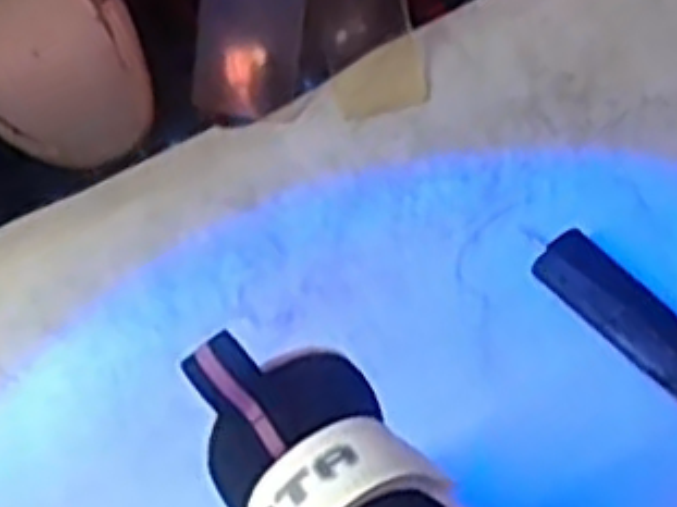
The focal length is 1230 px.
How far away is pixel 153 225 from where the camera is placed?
22.66 inches

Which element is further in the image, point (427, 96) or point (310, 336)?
point (427, 96)

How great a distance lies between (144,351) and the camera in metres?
0.533

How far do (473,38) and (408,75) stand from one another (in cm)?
4.0

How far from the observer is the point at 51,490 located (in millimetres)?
509

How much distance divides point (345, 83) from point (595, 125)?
121 millimetres

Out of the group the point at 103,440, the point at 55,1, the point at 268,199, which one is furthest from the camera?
the point at 55,1

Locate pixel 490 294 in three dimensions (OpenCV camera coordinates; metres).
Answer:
(0.066, 0.018, 0.530)

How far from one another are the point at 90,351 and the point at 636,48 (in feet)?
0.953

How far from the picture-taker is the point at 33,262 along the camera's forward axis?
570mm

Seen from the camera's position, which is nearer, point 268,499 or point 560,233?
point 268,499

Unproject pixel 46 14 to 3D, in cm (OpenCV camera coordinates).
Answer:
(-14.7, -12.2, 63.8)

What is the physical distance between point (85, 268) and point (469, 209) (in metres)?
0.174

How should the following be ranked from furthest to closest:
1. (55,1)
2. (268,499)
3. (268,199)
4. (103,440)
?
1. (55,1)
2. (268,199)
3. (103,440)
4. (268,499)

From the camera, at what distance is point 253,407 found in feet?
1.104

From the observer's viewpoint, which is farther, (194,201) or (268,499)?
(194,201)

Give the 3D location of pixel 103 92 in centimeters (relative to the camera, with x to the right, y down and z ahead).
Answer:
(-11.8, -8.2, 63.6)

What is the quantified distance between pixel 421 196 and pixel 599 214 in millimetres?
82

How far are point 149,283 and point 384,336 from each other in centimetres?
10.8

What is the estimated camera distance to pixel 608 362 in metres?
0.502

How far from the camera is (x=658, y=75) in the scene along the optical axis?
22.72 inches

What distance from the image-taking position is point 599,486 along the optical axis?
478 mm

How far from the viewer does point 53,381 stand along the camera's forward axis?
53.5 cm
